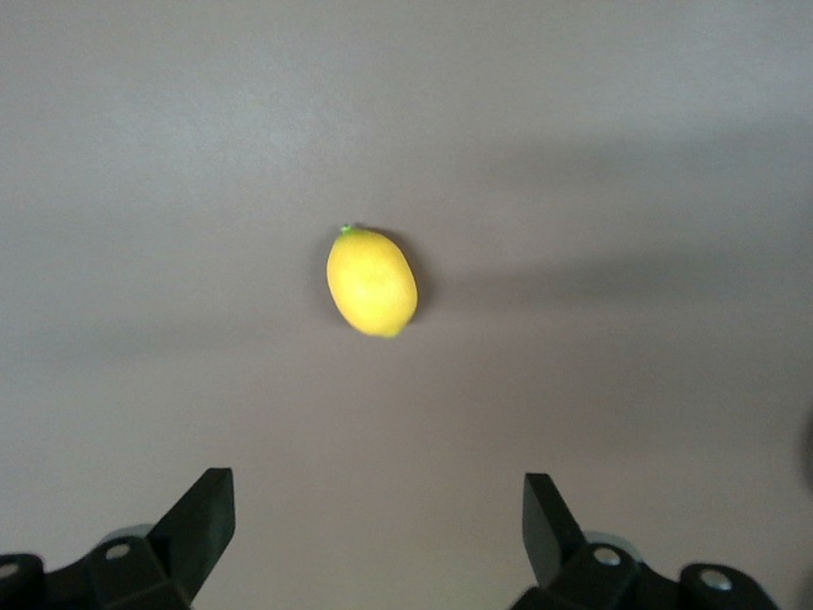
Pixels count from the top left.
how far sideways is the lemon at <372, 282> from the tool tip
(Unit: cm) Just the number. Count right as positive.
-1.6
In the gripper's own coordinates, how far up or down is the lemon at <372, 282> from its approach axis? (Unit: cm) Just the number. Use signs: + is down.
-6.5
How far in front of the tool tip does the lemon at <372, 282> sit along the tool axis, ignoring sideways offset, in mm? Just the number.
186
